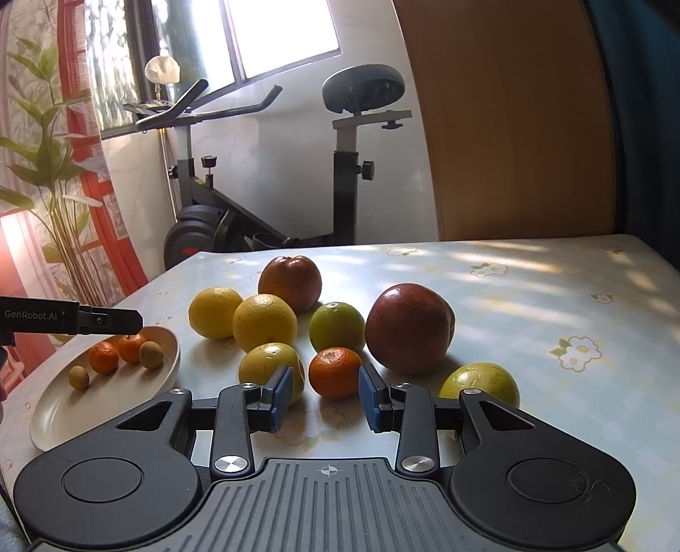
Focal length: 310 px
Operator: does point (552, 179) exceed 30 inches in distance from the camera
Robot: nope
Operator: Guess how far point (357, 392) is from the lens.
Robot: 8.6 inches
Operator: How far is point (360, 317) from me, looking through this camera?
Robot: 9.7 inches
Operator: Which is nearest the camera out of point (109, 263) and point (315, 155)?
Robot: point (109, 263)
